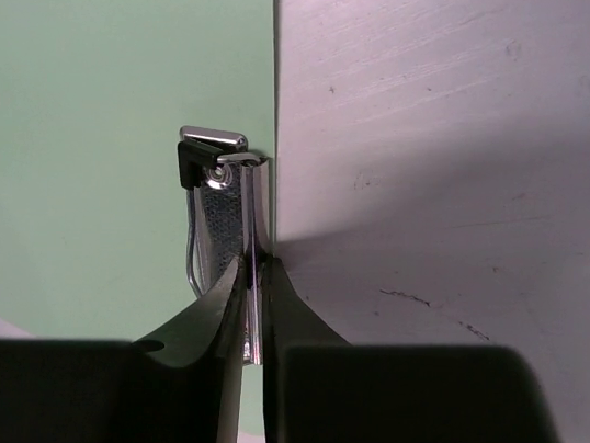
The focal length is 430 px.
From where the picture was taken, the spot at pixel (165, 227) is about 16 cm away.
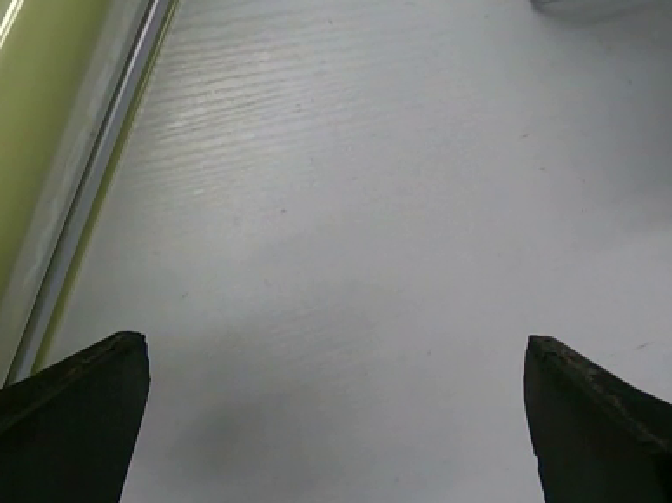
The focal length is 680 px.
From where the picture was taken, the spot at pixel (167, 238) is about 33 cm away.
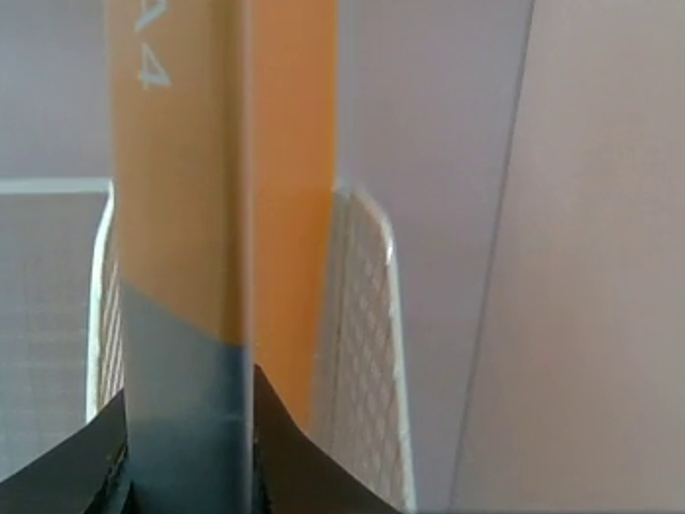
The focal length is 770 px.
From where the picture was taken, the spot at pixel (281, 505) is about 8 cm away.
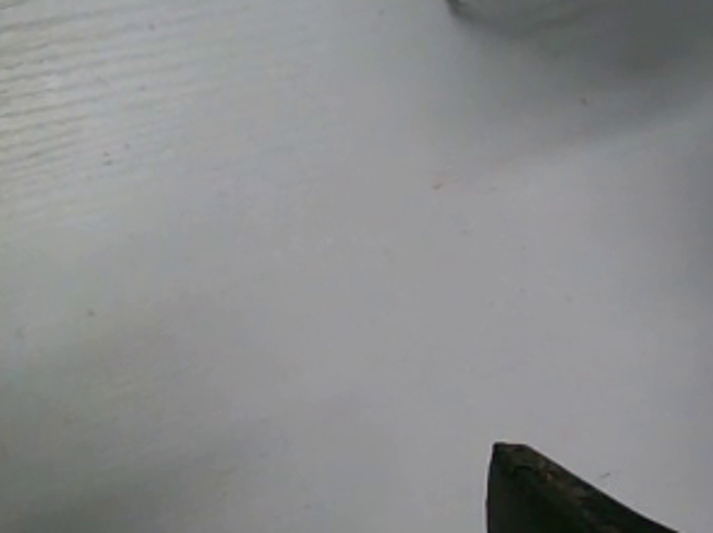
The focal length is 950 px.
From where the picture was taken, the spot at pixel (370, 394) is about 36 cm away.
